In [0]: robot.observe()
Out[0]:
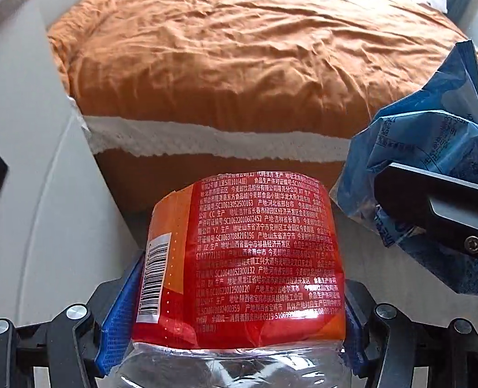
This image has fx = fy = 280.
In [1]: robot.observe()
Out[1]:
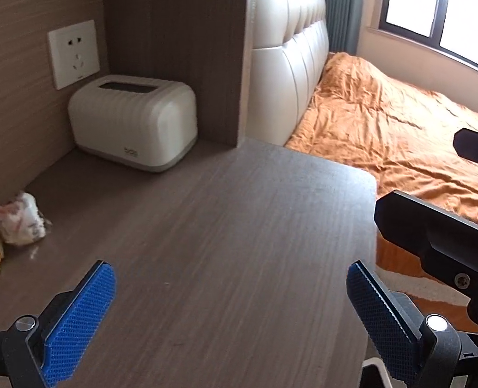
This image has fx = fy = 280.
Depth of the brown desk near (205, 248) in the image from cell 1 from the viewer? 27.2 cm.
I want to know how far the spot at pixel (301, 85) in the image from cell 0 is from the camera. 51.6 cm.
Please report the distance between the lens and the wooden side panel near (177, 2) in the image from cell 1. 29.8 cm.
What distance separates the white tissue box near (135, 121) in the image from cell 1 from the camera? 30.2 cm.
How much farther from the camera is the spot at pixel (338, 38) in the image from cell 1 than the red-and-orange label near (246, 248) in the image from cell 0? 175.7 cm.
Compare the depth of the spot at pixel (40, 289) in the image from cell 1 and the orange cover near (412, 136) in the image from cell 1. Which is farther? The orange cover near (412, 136) in the image from cell 1.
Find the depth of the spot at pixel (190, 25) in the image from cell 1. 31.4 cm.
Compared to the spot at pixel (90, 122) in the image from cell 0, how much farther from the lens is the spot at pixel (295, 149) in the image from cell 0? 13.2 cm.
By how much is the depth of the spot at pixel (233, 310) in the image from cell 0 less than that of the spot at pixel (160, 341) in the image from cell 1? 12.5 cm.
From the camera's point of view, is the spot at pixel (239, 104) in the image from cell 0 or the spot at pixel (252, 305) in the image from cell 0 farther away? The spot at pixel (239, 104) in the image from cell 0.
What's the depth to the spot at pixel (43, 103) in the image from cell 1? 29.8 cm.
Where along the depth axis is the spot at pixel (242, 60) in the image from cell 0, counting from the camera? 51.8 cm.
